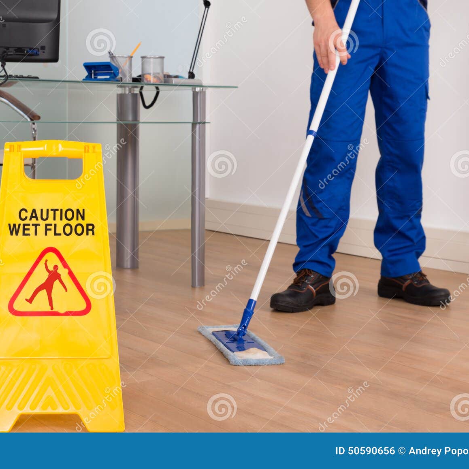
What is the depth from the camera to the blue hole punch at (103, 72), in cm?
267.0
